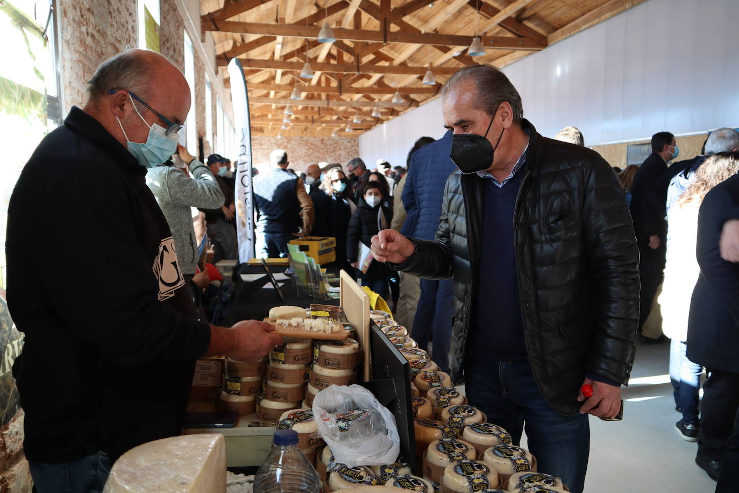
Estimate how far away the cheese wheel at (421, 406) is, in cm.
151.3
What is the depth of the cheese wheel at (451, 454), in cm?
125.8
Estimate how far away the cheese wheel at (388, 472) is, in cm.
124.5
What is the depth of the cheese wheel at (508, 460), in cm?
124.5
